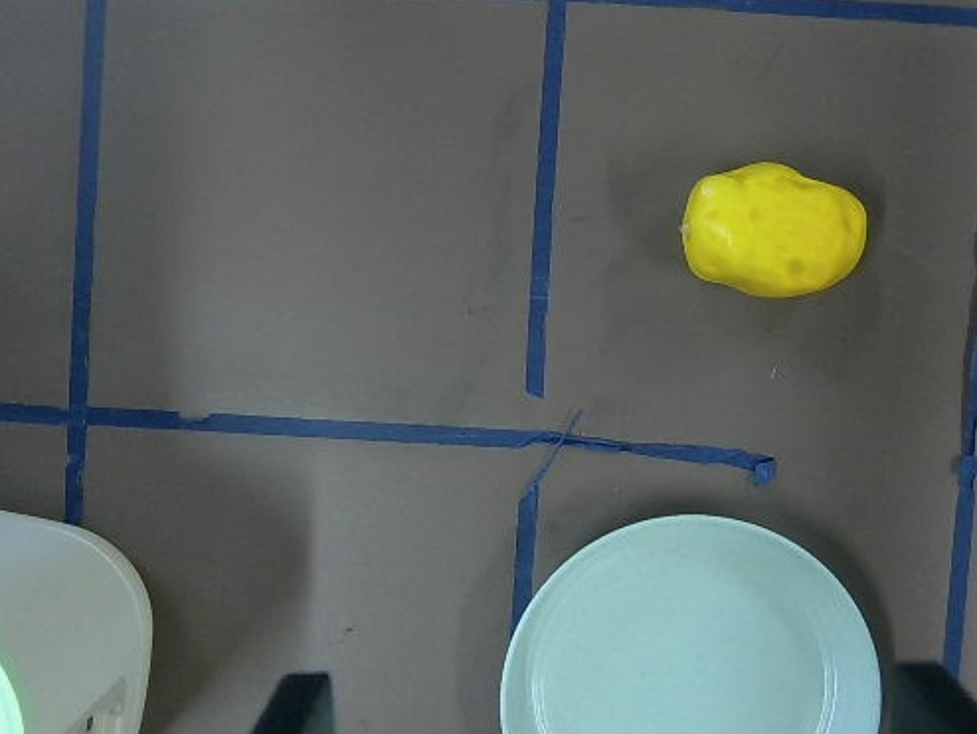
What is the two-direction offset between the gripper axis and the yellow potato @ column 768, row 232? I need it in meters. 0.096 meters to the right, 0.091 meters up
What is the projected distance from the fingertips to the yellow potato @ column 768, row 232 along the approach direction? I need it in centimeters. 28.5 centimeters
